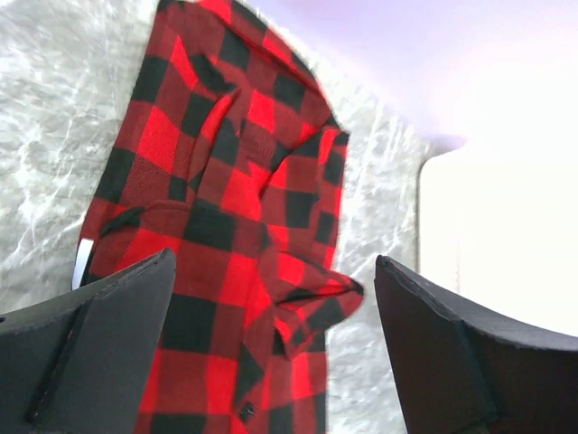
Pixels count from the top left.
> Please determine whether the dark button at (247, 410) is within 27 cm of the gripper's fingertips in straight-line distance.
yes
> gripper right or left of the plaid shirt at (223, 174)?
right
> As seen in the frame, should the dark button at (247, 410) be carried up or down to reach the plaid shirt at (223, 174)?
up
